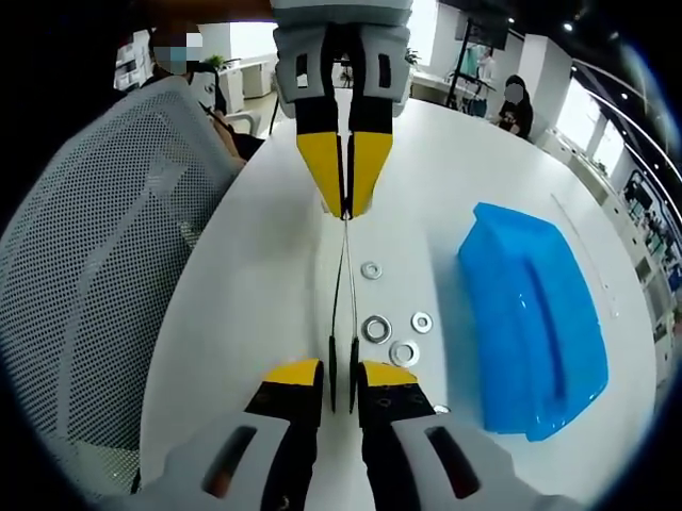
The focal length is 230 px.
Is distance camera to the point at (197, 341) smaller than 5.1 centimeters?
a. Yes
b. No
b
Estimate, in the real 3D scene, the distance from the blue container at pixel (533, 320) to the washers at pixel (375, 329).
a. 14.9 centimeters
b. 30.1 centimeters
a
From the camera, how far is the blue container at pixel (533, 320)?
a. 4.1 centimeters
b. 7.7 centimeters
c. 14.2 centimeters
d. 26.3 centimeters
c
